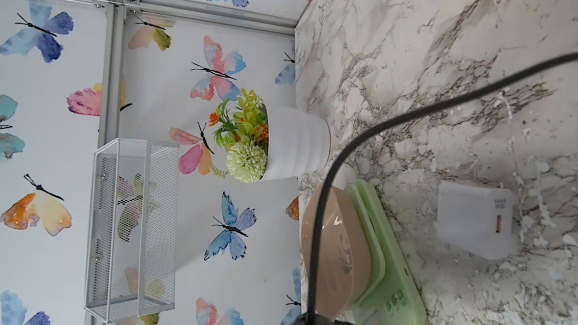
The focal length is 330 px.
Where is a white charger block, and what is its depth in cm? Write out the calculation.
Location: (474, 210)
Opposite edges: (473, 254), (481, 187)
Span in pixels = sqrt((481 - 473)^2 + (254 - 187)^2) = 67 px
Physical span ≈ 5.0 cm
Distance = focal length * physical span / span in pixels = 330 * 5.0 / 67 = 24.6 cm
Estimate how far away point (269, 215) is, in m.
0.772
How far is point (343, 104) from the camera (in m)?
0.535
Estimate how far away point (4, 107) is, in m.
0.629
